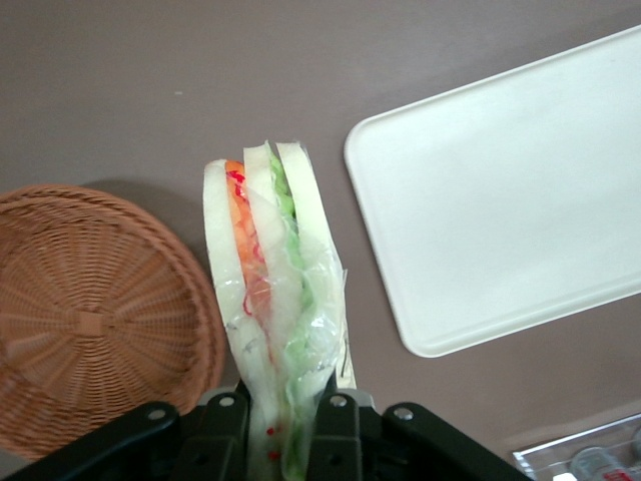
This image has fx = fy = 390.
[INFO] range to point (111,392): 426 mm
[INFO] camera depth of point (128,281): 400 mm
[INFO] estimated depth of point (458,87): 386 mm
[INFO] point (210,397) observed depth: 118 mm
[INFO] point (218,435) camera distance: 96 mm
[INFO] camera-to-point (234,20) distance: 373 mm
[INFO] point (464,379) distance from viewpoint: 445 mm
